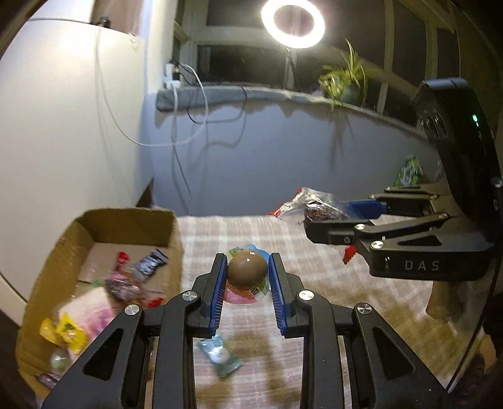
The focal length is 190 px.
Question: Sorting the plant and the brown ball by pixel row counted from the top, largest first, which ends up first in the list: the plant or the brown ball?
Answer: The brown ball

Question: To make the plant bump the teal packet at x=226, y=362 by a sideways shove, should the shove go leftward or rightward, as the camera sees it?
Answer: Leftward

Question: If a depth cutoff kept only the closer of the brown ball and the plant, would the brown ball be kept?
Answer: Yes

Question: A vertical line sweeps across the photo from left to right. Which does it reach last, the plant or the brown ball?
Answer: The plant

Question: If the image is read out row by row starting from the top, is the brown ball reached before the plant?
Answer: No

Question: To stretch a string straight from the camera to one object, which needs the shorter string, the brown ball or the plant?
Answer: The brown ball

